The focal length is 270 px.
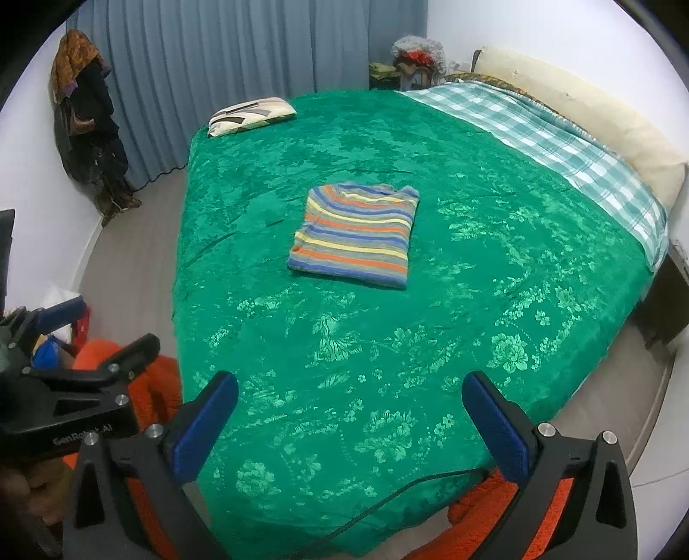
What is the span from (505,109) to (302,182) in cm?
134.6

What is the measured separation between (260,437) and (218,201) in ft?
1.745

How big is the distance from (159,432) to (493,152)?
42.24 inches

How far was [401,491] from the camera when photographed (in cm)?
21.6

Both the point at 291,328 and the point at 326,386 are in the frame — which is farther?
the point at 291,328

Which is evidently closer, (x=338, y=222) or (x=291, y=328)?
(x=291, y=328)

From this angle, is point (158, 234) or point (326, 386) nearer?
point (326, 386)

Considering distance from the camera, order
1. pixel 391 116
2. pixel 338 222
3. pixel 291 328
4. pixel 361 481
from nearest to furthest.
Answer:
pixel 361 481, pixel 291 328, pixel 338 222, pixel 391 116

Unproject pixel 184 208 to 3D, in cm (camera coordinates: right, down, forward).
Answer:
(-42.0, -22.3, 56.6)

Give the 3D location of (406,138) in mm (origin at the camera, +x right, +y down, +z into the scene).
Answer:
(194, -521, 760)

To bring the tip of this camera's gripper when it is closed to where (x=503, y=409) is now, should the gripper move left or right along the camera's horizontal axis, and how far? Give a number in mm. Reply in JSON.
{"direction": "right", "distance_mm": 55}

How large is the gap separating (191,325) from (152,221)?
5.130 ft

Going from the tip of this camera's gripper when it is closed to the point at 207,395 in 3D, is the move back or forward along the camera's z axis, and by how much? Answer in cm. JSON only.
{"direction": "back", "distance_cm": 4.4}

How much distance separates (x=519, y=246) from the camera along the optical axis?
0.440 metres

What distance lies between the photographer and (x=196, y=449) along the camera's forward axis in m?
0.067

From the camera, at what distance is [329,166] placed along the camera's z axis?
632 mm

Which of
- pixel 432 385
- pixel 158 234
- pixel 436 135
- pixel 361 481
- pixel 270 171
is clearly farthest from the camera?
pixel 158 234

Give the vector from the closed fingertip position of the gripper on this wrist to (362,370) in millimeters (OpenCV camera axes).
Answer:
(17, 57, 192)

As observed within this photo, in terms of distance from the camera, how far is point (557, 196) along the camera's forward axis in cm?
59.4

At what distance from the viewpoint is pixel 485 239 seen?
0.453 meters

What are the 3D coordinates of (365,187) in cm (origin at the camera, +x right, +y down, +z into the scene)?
(3.8, -23.5, 54.4)

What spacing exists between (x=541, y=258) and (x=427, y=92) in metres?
1.578

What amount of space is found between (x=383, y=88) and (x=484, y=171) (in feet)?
6.392

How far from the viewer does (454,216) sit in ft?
1.629

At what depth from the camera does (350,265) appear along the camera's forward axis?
0.416 m

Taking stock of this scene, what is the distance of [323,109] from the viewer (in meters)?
1.015

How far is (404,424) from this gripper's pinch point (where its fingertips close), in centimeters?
19.1
